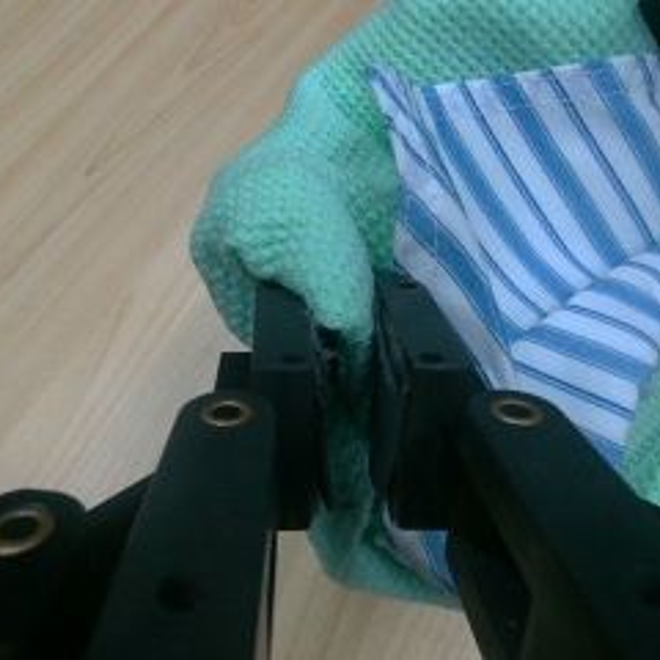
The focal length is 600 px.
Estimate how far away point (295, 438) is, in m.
0.081
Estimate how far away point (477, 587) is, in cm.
7.2
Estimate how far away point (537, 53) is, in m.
0.113
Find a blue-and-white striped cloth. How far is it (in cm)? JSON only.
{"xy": [622, 188], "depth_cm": 11.6}
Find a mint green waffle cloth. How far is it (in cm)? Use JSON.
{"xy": [295, 224], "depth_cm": 9.4}
